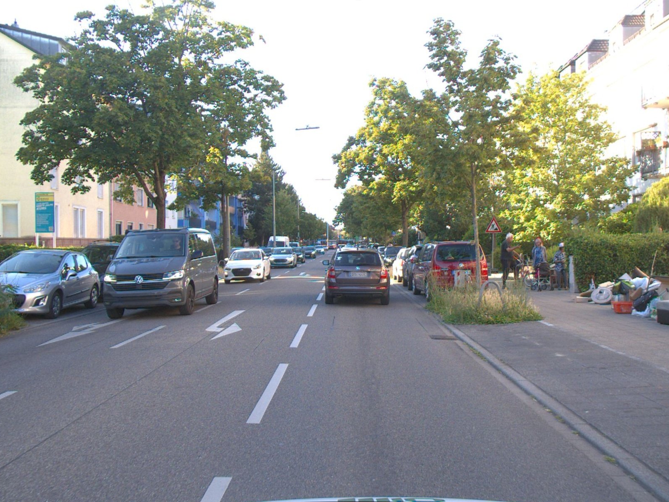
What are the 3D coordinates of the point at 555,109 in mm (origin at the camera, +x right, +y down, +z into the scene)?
(9434, -5743, 28554)

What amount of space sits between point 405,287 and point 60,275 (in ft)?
42.3

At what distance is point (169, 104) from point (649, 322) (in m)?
16.2

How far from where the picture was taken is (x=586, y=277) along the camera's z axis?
19.9 m

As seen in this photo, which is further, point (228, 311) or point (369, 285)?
point (369, 285)

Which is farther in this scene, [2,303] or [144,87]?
[144,87]

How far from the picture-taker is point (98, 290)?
61.9 ft

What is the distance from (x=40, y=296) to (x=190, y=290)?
3.27 m

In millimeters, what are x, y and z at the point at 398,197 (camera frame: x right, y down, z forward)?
(3193, -2526, 33606)

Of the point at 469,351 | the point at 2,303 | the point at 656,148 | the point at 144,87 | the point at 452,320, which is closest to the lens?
the point at 469,351

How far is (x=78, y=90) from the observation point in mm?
23730

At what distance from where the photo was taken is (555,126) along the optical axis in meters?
29.0

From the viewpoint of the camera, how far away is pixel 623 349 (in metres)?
9.66

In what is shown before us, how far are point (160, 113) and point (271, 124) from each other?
13.3 ft

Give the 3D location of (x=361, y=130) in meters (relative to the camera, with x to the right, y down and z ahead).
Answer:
(1.38, -5.78, 33.95)

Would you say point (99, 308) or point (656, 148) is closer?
point (99, 308)

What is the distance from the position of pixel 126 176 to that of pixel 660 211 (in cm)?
2195

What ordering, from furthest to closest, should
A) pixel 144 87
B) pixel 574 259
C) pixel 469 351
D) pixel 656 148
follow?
pixel 656 148, pixel 144 87, pixel 574 259, pixel 469 351

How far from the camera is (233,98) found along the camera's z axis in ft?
79.9

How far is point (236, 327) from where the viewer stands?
12636mm

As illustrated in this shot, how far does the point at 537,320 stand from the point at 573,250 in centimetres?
756

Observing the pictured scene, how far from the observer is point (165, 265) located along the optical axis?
15.5 m

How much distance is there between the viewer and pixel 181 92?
2594 cm
